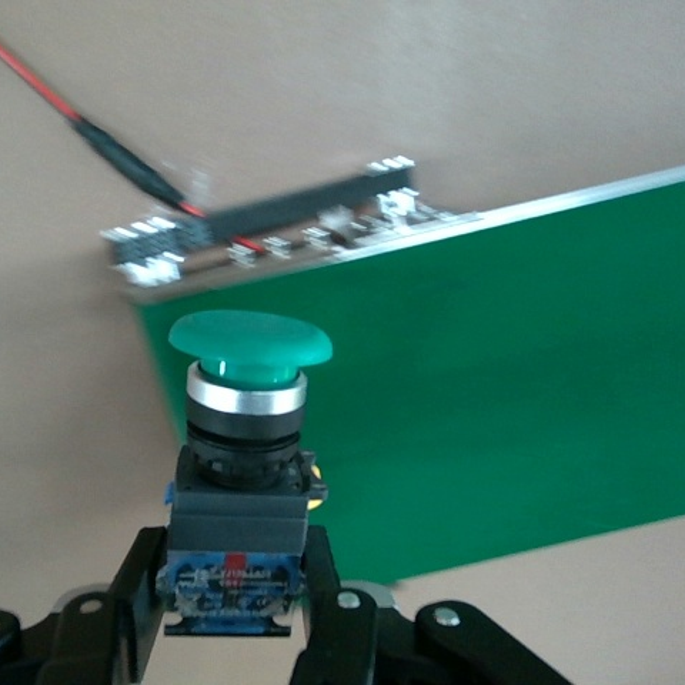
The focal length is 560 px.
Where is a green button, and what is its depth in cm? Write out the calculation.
Pixel: (250, 350)
Edges: (177, 349), (331, 349)
Size in pixels = 331 − 177 = 154 px
True size ≈ 3.8 cm
Distance from the camera = focal length × true size ÷ size in pixels = 560 × 3.8 ÷ 154 = 13.8 cm
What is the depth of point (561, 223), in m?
0.199
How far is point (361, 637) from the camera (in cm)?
10.1
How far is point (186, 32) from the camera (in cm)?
23.5
